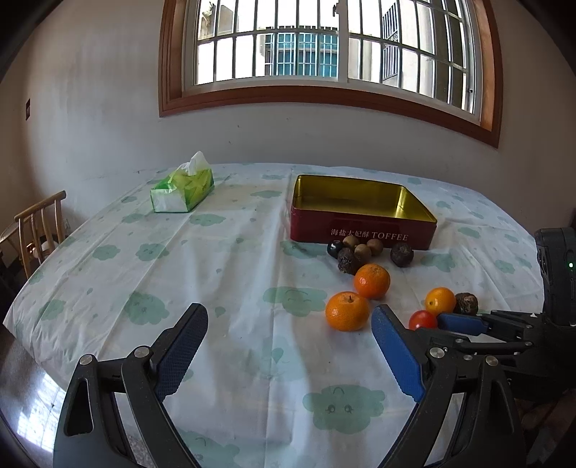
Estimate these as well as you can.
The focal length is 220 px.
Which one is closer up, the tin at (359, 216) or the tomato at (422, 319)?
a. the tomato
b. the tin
a.
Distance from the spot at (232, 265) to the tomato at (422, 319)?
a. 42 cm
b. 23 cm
b.
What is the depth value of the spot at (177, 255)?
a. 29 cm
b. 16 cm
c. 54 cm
a.
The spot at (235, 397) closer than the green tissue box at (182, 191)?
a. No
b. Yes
b.
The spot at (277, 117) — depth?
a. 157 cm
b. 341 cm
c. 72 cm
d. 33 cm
c.
